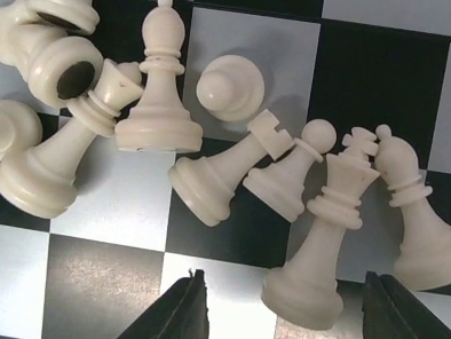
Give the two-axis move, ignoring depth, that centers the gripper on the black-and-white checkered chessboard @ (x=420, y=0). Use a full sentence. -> Aligning the claw with the black-and-white checkered chessboard @ (x=420, y=0) in the tool frame takes 32 millimetres right and 56 millimetres up.
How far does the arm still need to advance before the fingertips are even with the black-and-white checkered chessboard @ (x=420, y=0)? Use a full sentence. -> Counting only the direction the gripper points, the black-and-white checkered chessboard @ (x=420, y=0) is ahead of the jaw tips by 40 millimetres.
